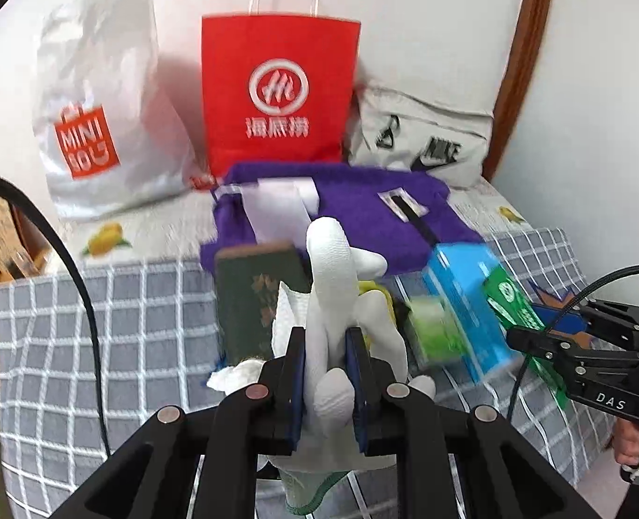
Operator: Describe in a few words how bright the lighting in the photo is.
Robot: Bright and fairly even
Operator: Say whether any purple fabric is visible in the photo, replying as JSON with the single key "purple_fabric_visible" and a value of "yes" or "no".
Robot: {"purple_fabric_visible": "yes"}
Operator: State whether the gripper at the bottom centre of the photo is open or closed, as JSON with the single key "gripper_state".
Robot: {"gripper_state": "open"}
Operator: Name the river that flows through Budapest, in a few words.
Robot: The Danube
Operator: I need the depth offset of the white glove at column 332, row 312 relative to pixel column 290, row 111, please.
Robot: -28.3 cm.
